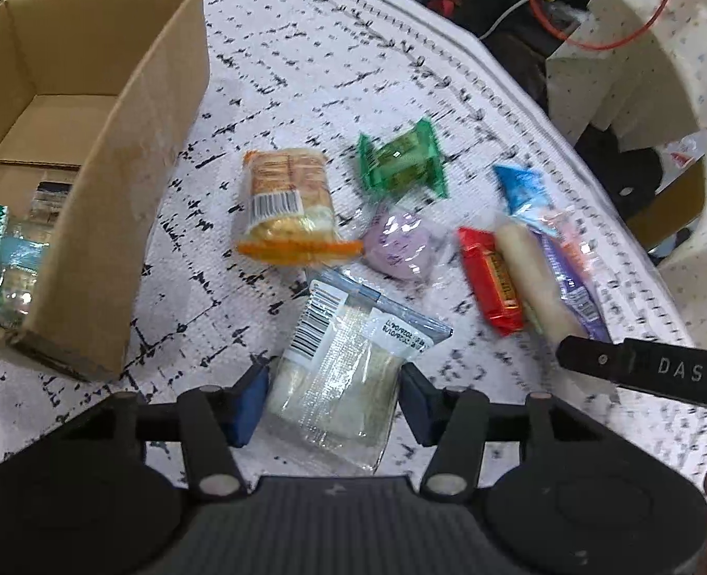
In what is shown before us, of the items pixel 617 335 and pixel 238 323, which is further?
pixel 617 335

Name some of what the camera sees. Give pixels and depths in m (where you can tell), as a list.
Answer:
- box (129, 150): 0.129 m
- cover (703, 103)

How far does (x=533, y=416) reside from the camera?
82mm

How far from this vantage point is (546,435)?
2.86 inches

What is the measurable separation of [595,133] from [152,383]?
90.8cm

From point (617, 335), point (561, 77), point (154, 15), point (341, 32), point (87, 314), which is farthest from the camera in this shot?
point (561, 77)

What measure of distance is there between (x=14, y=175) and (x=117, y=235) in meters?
0.14

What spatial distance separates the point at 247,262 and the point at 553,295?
0.545ft

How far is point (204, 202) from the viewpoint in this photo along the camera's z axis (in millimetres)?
206

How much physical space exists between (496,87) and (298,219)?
265 millimetres

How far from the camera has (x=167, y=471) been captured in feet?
0.49

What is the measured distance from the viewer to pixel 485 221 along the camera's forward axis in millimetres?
258

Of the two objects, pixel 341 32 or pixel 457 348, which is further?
pixel 341 32

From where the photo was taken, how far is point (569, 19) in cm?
52.4

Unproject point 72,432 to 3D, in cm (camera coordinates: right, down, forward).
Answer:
(-6.2, 3.3, 6.5)

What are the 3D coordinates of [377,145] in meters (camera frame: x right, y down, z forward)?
(0.017, -0.096, 0.251)

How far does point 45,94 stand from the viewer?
196mm

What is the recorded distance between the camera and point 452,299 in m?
0.23
